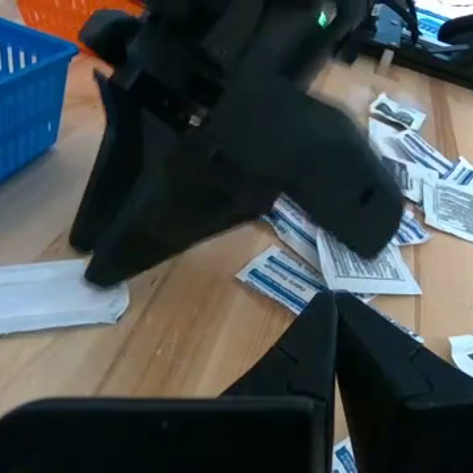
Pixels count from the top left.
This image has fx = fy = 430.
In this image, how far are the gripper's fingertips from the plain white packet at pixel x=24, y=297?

13.6 centimetres.

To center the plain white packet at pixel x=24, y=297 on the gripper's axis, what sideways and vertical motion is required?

Left 12.1 centimetres, down 2.5 centimetres.

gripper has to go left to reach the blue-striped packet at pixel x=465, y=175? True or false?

false

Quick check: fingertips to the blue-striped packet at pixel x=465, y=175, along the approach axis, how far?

23.5 centimetres.

